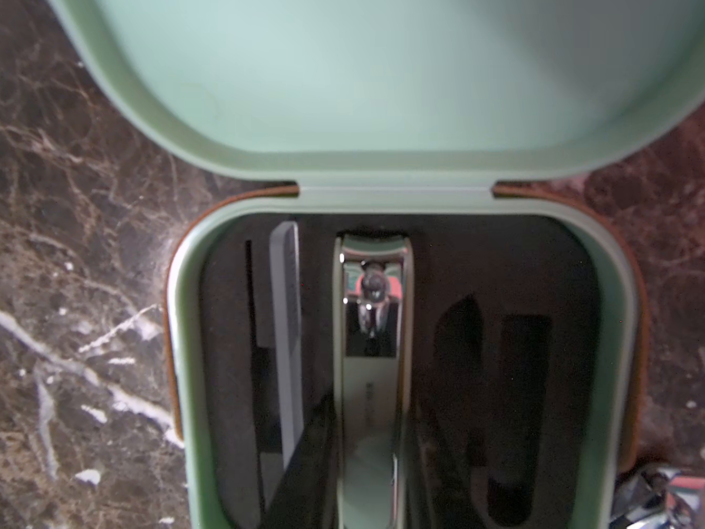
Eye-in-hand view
> Vertical misalignment, gripper frame, to the nail clipper at 371,390: how much and which way? Answer in centimetres.
1.6 up
> how far is the mint green case at 615,334 away from the gripper tips
Answer in centimetres. Digits only.
6.8
